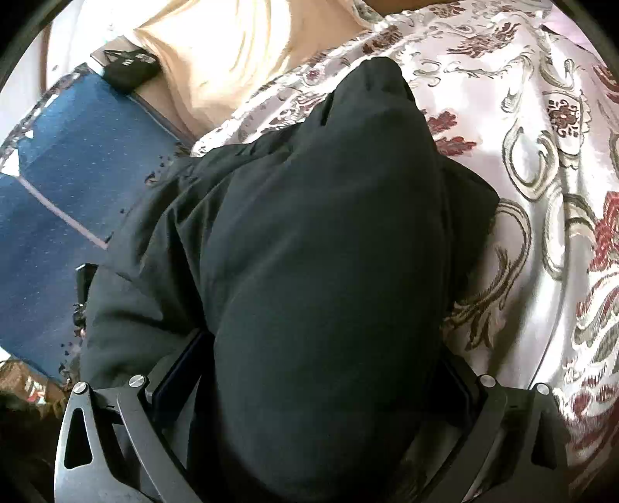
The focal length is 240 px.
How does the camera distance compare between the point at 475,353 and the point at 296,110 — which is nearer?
the point at 475,353

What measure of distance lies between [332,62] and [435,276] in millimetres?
598

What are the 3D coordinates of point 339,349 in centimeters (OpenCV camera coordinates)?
(0.8, 2.3, 6.0)

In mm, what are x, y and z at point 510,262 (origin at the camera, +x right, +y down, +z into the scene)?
(87, 0, 77)

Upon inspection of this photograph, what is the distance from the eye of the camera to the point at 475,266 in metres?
0.09

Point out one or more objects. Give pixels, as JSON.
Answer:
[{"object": "cream pillow", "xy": [240, 50]}, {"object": "small black box", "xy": [131, 68]}, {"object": "bedspread", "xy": [542, 155]}, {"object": "garment", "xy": [329, 252]}, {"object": "blue mat", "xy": [69, 185]}]

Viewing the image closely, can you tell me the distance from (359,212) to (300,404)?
0.06 meters

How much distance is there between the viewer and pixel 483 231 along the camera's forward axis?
0.296ft

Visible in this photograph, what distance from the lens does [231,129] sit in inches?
23.84

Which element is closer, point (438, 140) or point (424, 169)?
point (424, 169)

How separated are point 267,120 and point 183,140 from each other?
3.590ft

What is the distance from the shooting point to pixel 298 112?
37.7 cm

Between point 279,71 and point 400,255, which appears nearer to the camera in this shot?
point 400,255

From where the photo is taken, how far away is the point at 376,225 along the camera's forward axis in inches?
2.67

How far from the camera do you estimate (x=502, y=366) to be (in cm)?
6.1

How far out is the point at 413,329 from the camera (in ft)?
0.20

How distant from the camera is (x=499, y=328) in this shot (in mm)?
70
